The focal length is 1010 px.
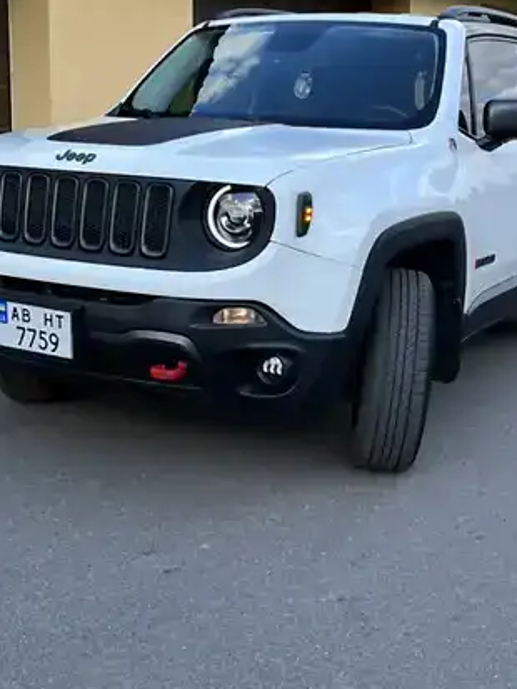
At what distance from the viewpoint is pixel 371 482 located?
397 centimetres

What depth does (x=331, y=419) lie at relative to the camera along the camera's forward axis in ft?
15.6

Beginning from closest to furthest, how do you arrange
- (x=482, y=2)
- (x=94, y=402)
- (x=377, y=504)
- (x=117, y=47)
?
(x=377, y=504), (x=94, y=402), (x=117, y=47), (x=482, y=2)

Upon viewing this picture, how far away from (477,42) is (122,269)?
2.45 meters

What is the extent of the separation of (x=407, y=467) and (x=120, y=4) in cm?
535

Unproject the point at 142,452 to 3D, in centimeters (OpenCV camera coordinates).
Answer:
(-47, 44, 423)

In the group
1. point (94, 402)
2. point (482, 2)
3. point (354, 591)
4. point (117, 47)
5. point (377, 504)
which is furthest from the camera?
point (482, 2)

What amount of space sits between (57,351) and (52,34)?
4624 mm

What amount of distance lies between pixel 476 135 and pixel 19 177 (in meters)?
2.06

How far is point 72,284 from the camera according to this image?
3.55 m

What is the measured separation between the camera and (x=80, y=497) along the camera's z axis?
3.80m

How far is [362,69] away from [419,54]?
275 mm

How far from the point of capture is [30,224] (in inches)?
147

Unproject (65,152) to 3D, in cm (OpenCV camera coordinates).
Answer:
(-71, -71, 374)

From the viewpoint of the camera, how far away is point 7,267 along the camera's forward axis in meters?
3.71

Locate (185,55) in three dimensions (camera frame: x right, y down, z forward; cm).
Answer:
(-38, -149, 513)

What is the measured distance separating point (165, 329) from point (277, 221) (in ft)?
1.70

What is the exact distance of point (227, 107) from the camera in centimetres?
454

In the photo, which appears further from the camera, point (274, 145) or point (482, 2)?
point (482, 2)

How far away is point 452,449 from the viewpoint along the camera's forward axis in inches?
175

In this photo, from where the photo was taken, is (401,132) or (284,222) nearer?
(284,222)

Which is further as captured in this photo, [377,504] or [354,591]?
[377,504]

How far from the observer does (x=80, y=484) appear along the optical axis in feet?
12.9
